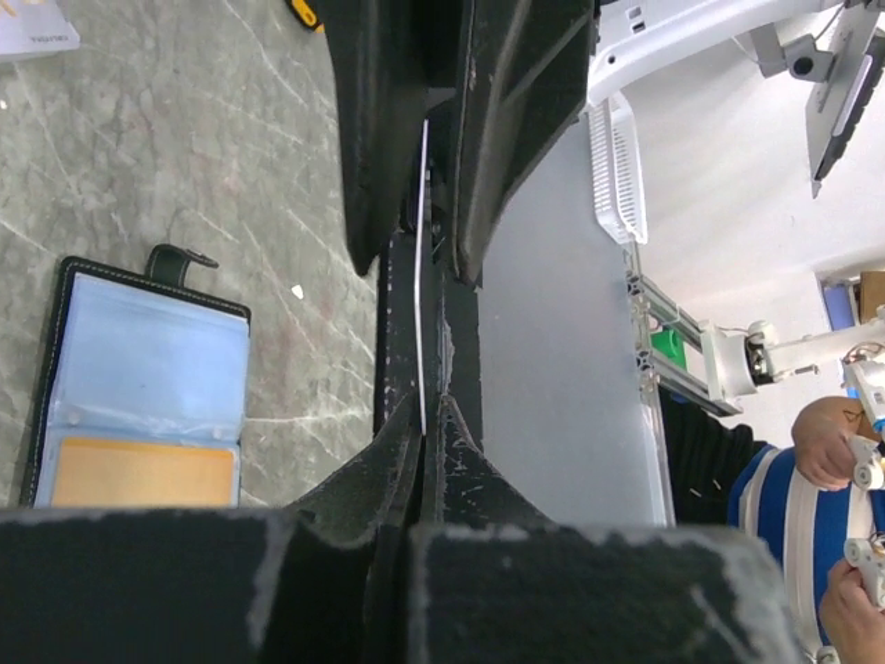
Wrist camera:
Is the gripper's fingertip position short of the orange-gold credit card after moving 6 centimetres forward?
[1] No
[2] Yes
1
Picture-wise, does getting the orange-gold credit card to the card holder at <145, 353> require moving it down or up?
[1] up
[2] down
1
is the card holder at <145, 353> right of the gripper?
[1] Yes
[2] No
2
Which lateral direction should the end effector move to get clear of the orange-gold credit card?
[1] right
[2] left
1
